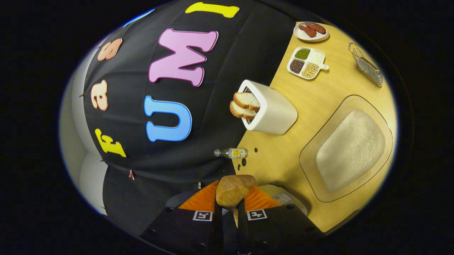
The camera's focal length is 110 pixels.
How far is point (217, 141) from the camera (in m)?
0.73
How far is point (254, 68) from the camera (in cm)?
50.3
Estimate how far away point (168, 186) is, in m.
0.77
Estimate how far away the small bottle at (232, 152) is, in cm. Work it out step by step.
Physical span ≈ 19.2 cm
Opposite edges: (213, 152), (248, 153)
Span in the image = √((248 - 213)² + (153 - 152)²) = 35 px
Distance from the camera = focal length · physical span / span in the image = 110 · 19.2 / 35 = 60.3 cm
